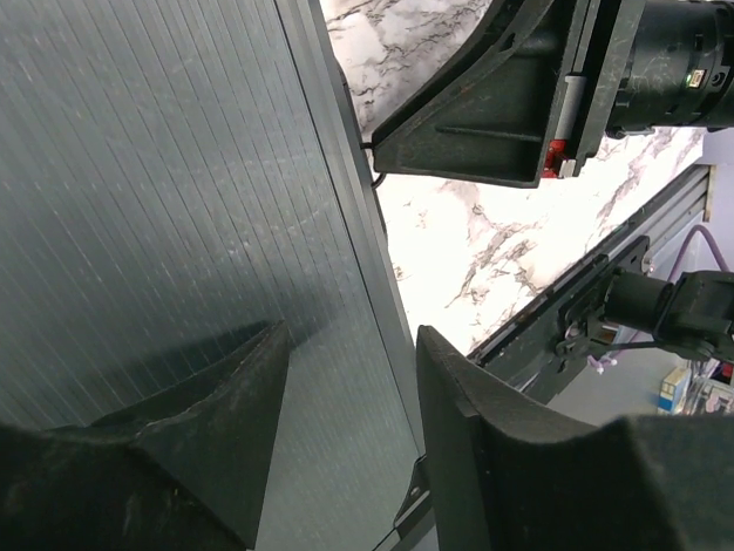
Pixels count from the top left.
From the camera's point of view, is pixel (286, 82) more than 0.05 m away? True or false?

true

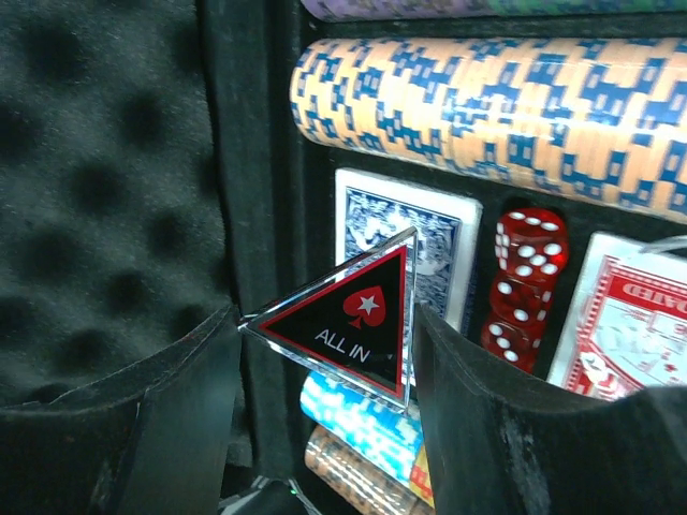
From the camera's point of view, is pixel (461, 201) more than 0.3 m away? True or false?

false

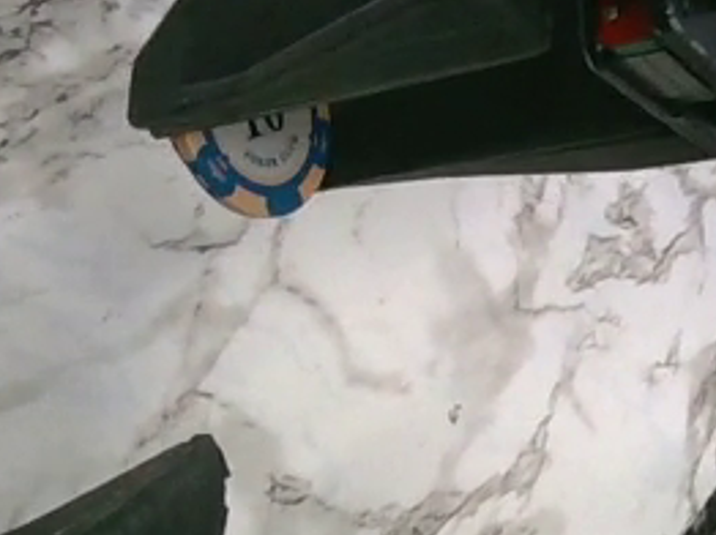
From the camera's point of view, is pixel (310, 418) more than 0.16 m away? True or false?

true

